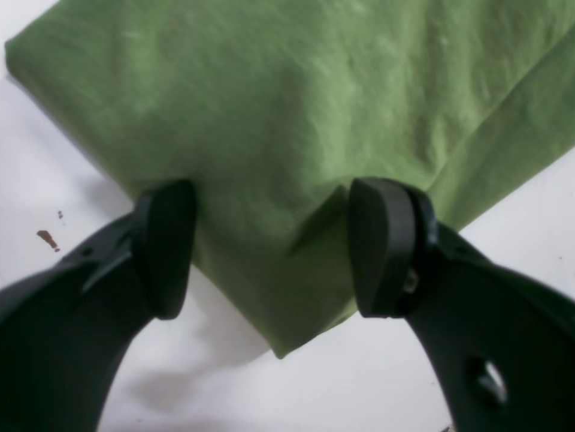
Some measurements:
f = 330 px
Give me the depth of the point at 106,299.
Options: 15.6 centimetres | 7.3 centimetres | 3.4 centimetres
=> 7.3 centimetres
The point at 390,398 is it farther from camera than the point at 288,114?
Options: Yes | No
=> Yes
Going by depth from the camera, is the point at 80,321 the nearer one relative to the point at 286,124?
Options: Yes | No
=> Yes
